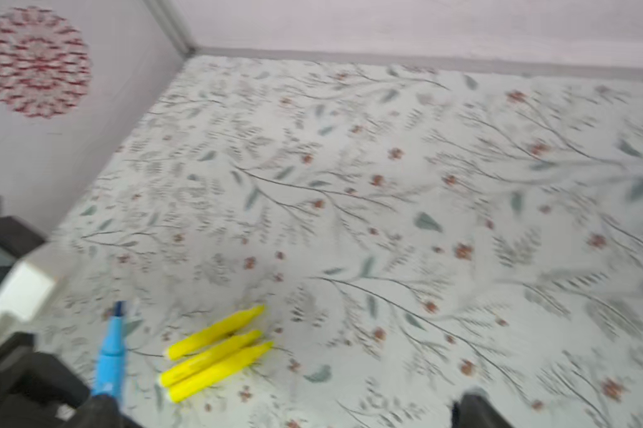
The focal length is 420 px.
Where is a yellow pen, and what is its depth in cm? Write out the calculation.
Location: (235, 363)
Endpoints: (169, 397), (272, 344)
Size in pixels = √((272 - 169)² + (397 - 344)²) = 116 px
Physical size ≈ 11.8 cm
Depth = focal length × physical size / size in pixels = 420 × 11.8 / 116 = 42.7 cm
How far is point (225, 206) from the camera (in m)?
0.575
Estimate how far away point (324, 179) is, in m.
0.530
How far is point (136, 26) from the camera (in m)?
0.839
